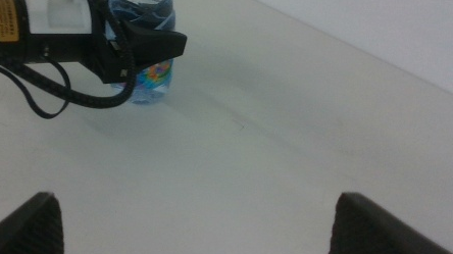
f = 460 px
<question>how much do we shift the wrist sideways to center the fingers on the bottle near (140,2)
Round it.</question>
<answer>4 centimetres to the left to line up with the bottle near (140,2).</answer>
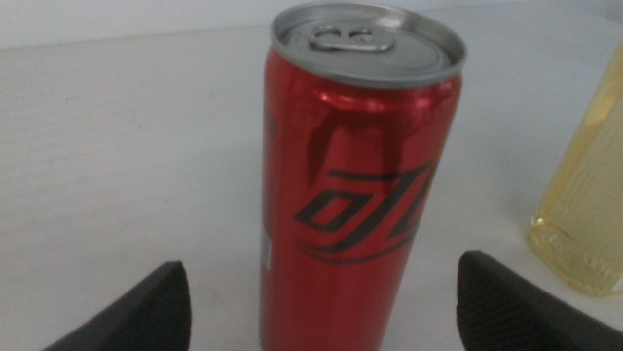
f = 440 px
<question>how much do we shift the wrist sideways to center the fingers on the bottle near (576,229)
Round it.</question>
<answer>14 centimetres to the right to line up with the bottle near (576,229).</answer>
